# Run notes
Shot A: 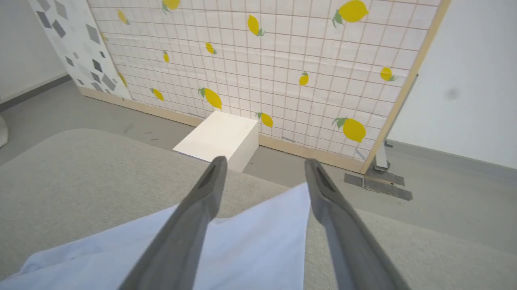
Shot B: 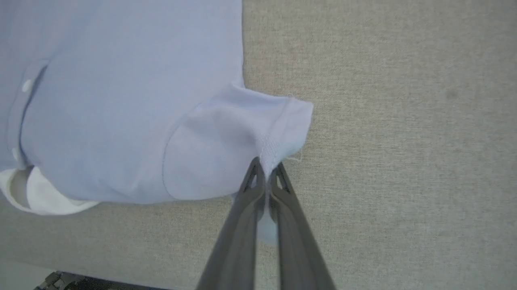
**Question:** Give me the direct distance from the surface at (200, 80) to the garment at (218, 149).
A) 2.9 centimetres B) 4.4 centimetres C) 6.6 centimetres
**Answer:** C)

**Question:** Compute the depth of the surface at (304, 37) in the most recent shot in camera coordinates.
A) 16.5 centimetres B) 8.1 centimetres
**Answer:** A)

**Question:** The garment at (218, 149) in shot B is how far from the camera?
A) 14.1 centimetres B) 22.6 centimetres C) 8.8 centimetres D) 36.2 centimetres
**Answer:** A)

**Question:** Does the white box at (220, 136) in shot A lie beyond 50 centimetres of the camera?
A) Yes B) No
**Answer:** A)

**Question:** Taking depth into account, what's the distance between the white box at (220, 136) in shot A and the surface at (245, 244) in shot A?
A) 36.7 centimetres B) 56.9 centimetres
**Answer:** B)

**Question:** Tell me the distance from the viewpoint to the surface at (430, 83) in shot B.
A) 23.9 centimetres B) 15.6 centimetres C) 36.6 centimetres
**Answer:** B)

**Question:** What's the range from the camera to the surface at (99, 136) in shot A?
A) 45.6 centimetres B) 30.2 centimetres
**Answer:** A)

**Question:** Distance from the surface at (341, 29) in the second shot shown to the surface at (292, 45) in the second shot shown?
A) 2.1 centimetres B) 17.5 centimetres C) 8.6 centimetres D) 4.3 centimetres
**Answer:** D)

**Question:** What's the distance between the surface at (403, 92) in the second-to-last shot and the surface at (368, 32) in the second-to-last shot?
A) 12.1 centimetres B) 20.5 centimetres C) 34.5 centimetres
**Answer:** B)

